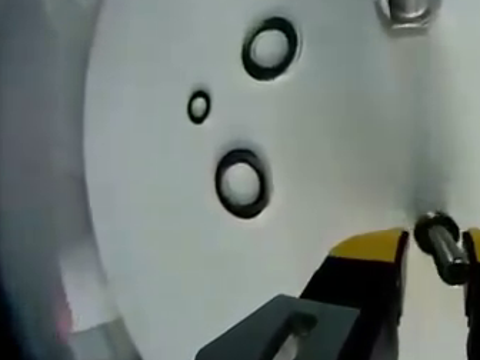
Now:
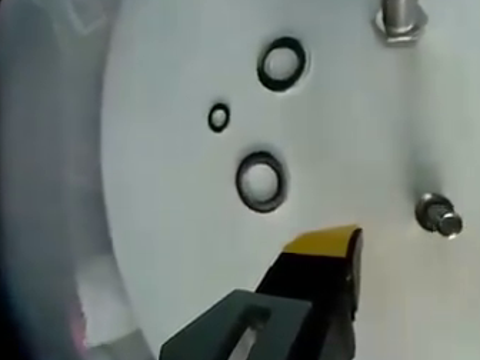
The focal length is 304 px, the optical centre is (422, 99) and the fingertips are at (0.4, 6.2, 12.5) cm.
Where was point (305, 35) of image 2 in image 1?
[298, 15]
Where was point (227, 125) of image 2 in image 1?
[207, 115]
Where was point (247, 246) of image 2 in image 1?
[228, 255]
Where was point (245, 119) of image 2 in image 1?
[226, 110]
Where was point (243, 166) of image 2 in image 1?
[223, 164]
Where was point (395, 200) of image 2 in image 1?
[390, 210]
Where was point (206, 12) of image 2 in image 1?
out of view
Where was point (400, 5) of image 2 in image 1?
out of view
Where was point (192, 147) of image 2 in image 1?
[170, 139]
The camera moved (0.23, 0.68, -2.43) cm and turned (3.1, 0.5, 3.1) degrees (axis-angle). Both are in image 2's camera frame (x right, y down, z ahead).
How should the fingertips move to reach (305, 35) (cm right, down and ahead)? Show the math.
Match in image 1: (298, 15)
Lens distortion: too large to triangulate
Depth ≈ 17.8 cm
Right of the camera ≈ -7.4 cm
Down from the camera ≈ -4.0 cm
Offset = (right, down, depth) − fingertips = (-7.4, -4.0, 17.8) − (0.4, 6.2, 12.5) = (-7.8, -10.2, 5.3) cm
Between the fingers? no
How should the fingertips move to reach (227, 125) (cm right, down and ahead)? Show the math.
Match in image 1: (207, 115)
Lens distortion: too large to triangulate
Depth ≈ 15.8 cm
Right of the camera ≈ -12.0 cm
Down from the camera ≈ 1.6 cm
Offset = (right, down, depth) − fingertips = (-12.0, 1.6, 15.8) − (0.4, 6.2, 12.5) = (-12.4, -4.6, 3.3) cm
Between the fingers? no
